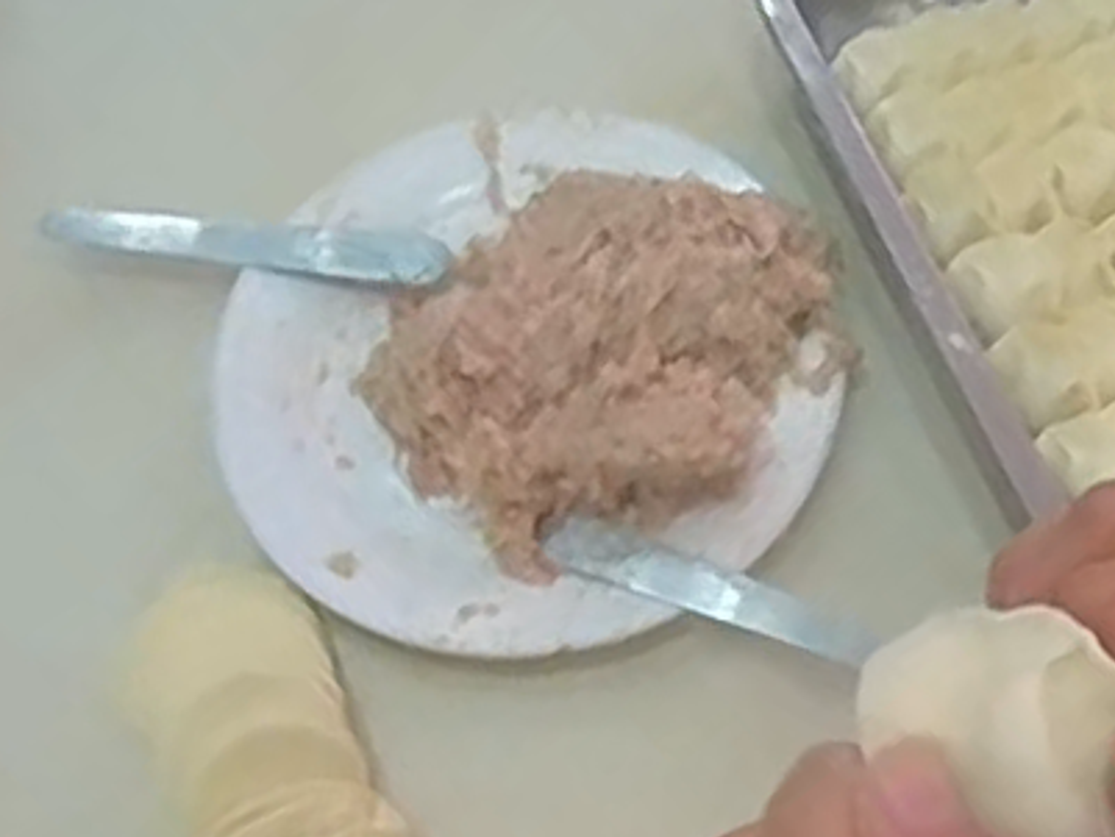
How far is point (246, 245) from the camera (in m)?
0.586
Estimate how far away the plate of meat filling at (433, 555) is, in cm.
55.4
